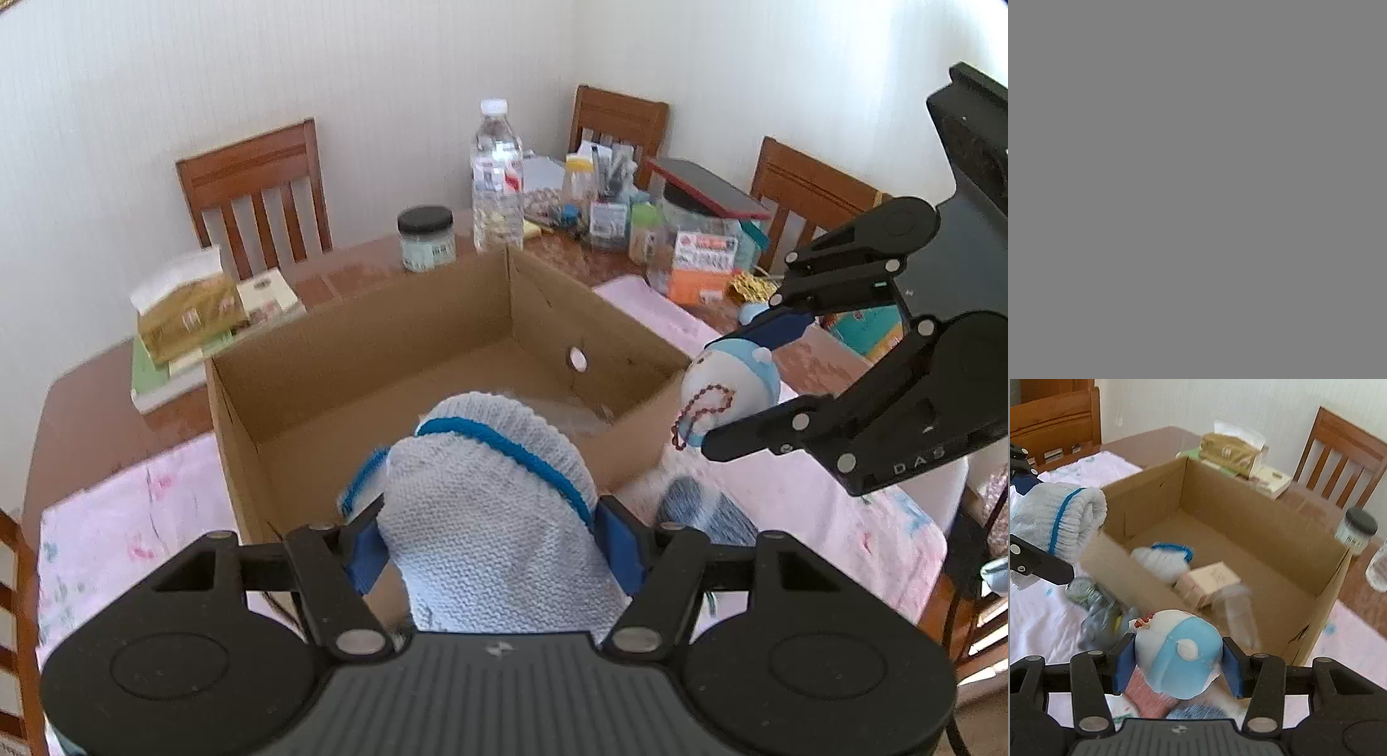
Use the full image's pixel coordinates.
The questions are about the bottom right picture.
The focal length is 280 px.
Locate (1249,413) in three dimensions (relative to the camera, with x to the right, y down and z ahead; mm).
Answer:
(270, -778, 1286)

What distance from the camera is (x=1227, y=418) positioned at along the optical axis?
1.37 meters

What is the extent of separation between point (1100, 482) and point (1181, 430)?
0.41 meters

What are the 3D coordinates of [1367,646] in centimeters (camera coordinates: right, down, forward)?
(25.7, 11.6, 36.3)

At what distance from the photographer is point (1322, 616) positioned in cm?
25.3

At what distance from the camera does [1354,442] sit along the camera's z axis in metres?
1.01

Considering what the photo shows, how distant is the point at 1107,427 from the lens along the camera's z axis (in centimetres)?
197.4

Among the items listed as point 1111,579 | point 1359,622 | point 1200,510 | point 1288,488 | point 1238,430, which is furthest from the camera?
point 1288,488

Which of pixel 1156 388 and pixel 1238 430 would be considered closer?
pixel 1238 430

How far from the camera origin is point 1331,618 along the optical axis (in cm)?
39.0

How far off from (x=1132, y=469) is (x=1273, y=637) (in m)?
0.43

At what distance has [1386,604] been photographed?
1.441 ft

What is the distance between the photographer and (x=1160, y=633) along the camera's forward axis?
11.7 centimetres

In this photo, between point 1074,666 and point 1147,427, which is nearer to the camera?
point 1074,666

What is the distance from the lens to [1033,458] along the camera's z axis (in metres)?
0.62

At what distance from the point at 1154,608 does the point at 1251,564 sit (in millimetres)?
205

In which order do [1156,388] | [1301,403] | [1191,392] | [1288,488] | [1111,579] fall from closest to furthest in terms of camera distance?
1. [1111,579]
2. [1288,488]
3. [1301,403]
4. [1191,392]
5. [1156,388]

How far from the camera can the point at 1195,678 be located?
0.12m

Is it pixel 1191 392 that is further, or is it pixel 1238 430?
pixel 1191 392

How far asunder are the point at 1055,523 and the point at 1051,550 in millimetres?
17

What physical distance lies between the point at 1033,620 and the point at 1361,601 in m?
0.50

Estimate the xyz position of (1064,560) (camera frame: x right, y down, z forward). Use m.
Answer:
(-0.080, -0.005, 0.157)

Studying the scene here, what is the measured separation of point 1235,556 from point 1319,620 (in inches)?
7.98
